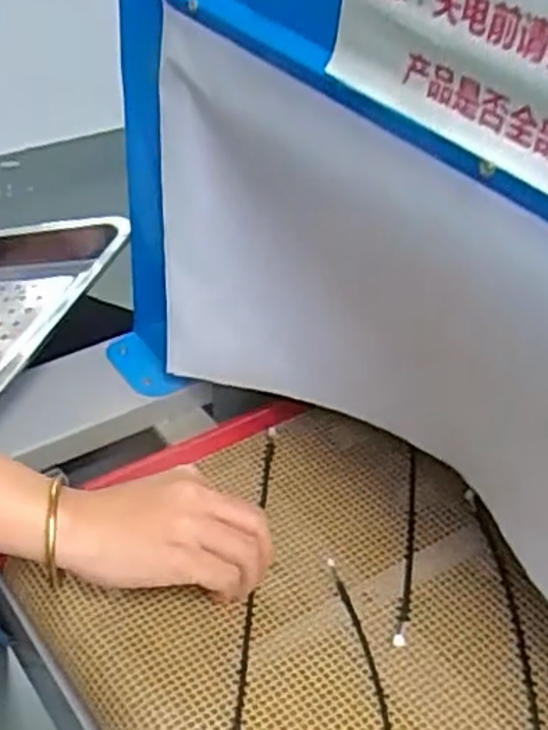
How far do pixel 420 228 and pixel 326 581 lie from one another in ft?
0.730

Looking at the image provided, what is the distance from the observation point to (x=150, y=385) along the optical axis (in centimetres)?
65.8

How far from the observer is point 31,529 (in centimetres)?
45.0

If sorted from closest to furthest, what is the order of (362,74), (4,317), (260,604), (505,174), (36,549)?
(505,174) < (362,74) < (36,549) < (260,604) < (4,317)

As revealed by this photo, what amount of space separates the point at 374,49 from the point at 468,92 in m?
0.053

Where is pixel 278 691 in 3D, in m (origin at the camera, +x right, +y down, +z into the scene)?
(0.004, 0.189, 0.466)

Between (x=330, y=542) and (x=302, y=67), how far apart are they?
283 mm

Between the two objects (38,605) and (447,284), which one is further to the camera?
(38,605)

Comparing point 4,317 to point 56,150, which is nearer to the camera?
point 4,317

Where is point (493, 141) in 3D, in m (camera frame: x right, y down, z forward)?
(0.081, -0.081, 0.355)

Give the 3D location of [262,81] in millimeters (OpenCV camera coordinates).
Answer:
(-8, -137, 458)

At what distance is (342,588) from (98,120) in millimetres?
1836

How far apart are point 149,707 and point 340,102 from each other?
33.2 cm

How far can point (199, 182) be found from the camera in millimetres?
551

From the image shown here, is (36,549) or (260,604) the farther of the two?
(260,604)

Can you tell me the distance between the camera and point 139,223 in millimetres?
650

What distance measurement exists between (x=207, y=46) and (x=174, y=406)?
0.261 meters

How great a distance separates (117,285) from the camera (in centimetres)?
85.5

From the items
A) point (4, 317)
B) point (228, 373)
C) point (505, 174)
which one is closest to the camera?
point (505, 174)

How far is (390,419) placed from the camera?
55.8 cm

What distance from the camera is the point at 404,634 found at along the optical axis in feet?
1.661

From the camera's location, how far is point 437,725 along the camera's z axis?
0.460 metres

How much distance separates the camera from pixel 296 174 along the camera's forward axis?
47.8 cm
